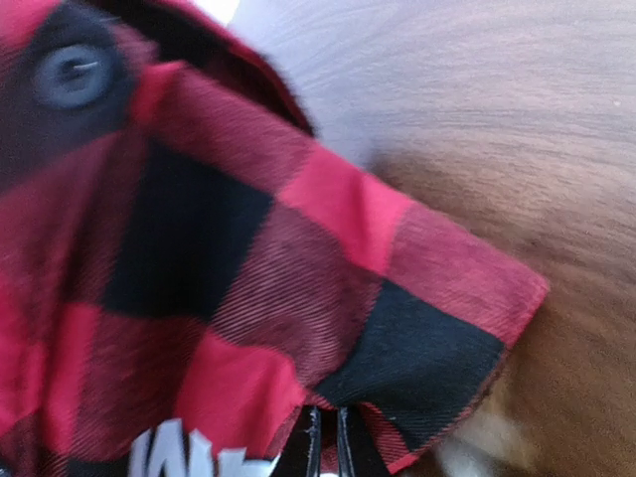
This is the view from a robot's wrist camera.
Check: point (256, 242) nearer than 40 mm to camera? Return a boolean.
False
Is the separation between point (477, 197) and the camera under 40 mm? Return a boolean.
False
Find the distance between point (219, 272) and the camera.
That's 79 mm.
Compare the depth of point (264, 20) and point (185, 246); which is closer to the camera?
Closer: point (185, 246)
